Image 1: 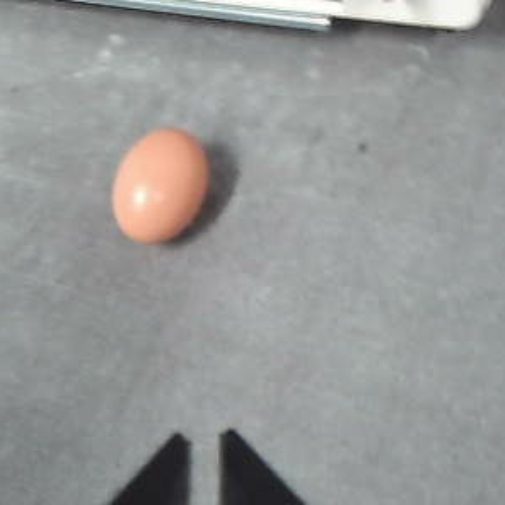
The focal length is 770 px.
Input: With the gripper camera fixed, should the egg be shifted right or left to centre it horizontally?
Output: right
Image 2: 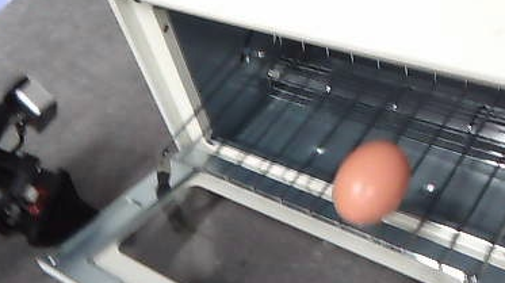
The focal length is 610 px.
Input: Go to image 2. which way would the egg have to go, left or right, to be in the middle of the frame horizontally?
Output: left
